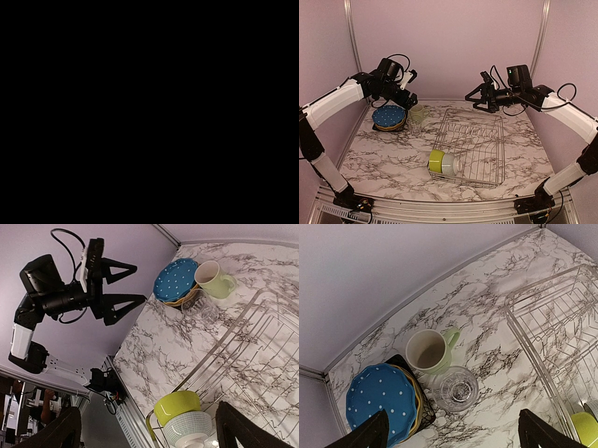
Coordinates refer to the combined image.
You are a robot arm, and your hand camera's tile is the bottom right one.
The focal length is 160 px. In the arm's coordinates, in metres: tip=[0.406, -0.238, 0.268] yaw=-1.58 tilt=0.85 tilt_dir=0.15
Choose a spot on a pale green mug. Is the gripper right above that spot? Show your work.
Pale green mug: pixel (429, 351)
Spot straight below the gripper: (474, 409)
Offset right in the image ≈ -0.091 m
Offset up in the image ≈ 0.129 m
Image right, in the arm's axes = (cos(yaw), sin(yaw)) = (cos(-1.58), sin(-1.58)) = (-0.009, -1.000)
Image up, in the arm's axes = (-sin(yaw), cos(yaw)) = (1.000, -0.009)
Move = offset right × image right + offset up × image up = -0.091 × (-0.009, -1.000) + 0.129 × (1.000, -0.009) = (0.130, 0.090) m
Goal = tip + move = (0.406, -0.238) + (0.130, 0.090) = (0.536, -0.148) m
Distance to move = √(0.130² + 0.090²) = 0.158 m
Lined up (within 0.02 m)? 0.158 ≥ 0.02, so no
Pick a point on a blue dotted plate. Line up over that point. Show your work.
Blue dotted plate: pixel (378, 401)
Spot straight below the gripper: (474, 409)
Offset right in the image ≈ -0.211 m
Offset up in the image ≈ 0.012 m
Image right, in the arm's axes = (cos(yaw), sin(yaw)) = (cos(-1.58), sin(-1.58)) = (-0.009, -1.000)
Image up, in the arm's axes = (-sin(yaw), cos(yaw)) = (1.000, -0.009)
Move = offset right × image right + offset up × image up = -0.211 × (-0.009, -1.000) + 0.012 × (1.000, -0.009) = (0.014, 0.211) m
Goal = tip + move = (0.406, -0.238) + (0.014, 0.211) = (0.420, -0.027) m
Distance to move = √(0.014² + 0.211²) = 0.211 m
Lined up to begin with (within 0.02 m)? 0.211 ≥ 0.02, so no
